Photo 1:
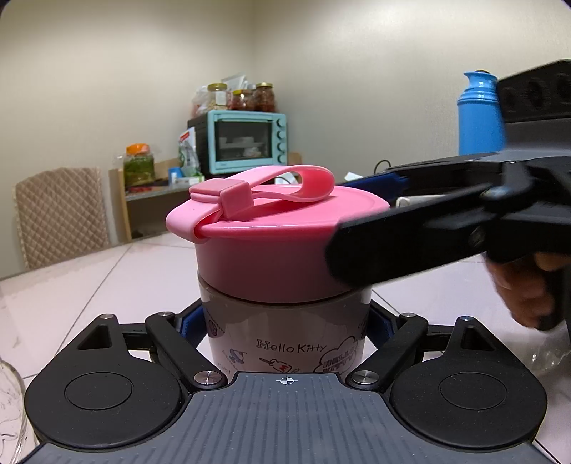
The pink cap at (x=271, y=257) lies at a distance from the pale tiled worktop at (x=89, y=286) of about 381 millimeters.
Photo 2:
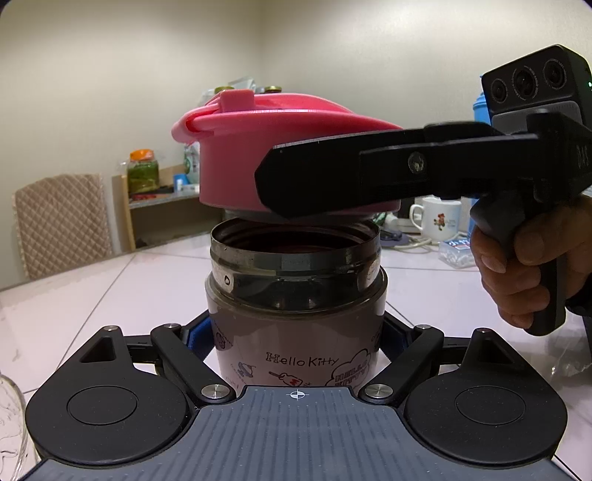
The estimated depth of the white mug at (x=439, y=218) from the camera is 475 millimeters.
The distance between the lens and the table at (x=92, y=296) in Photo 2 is 319 millimeters.
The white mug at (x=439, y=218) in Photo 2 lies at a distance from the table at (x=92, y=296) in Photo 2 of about 595 millimeters.
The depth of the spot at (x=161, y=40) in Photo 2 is 990 millimeters.
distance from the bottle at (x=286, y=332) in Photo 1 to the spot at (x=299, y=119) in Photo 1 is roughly 1347 millimeters
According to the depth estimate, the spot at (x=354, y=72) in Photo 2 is 1037 millimeters from the camera.
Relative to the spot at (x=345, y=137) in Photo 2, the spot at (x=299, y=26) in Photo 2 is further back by 1083 millimeters.
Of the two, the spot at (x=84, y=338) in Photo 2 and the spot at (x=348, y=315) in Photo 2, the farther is the spot at (x=84, y=338) in Photo 2.
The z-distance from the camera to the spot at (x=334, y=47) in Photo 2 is 1063 millimeters.
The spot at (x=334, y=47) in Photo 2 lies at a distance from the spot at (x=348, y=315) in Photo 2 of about 1366 millimeters.
